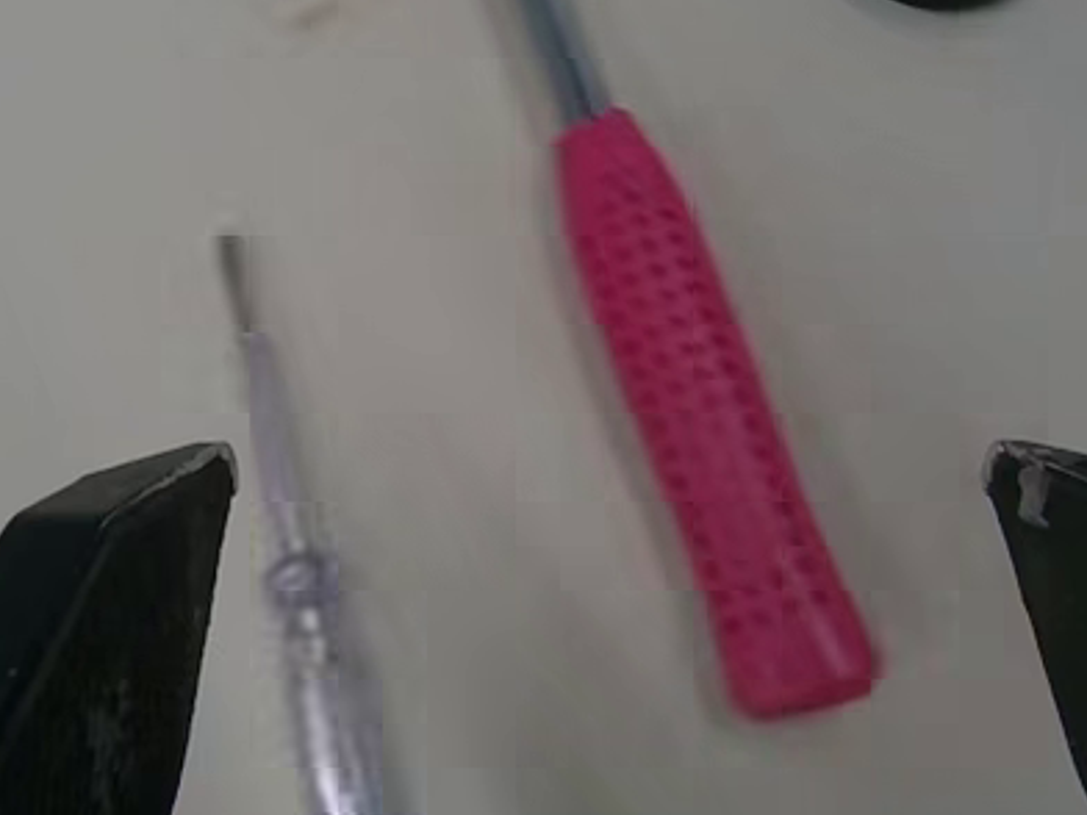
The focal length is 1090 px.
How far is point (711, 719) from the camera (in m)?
0.172
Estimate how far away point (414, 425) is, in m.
0.189
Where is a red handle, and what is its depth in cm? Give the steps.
Position in the image: (797, 652)
Edge pixels: (602, 117), (813, 707)
Span in pixels = √((813 - 602)² + (707 - 117)²) = 627 px
Physical span ≈ 10.2 cm
Distance from the camera = focal length × physical span / span in pixels = 1090 × 10.2 / 627 = 17.7 cm
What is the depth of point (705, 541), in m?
0.171
